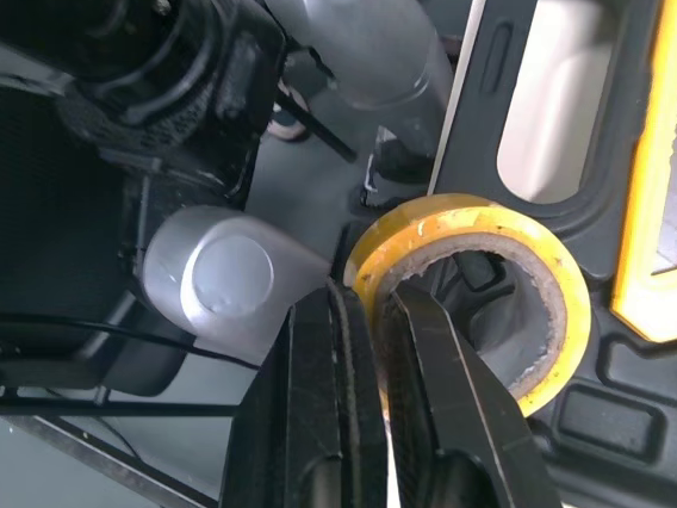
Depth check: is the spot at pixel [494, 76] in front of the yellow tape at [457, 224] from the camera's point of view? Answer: no
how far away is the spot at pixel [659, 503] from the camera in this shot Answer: 122 millimeters
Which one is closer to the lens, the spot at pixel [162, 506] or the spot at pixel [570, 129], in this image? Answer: the spot at pixel [570, 129]
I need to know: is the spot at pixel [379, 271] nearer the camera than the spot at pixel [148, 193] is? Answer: yes
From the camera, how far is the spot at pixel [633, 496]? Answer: 124 millimeters
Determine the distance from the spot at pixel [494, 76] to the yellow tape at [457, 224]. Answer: 75 millimeters
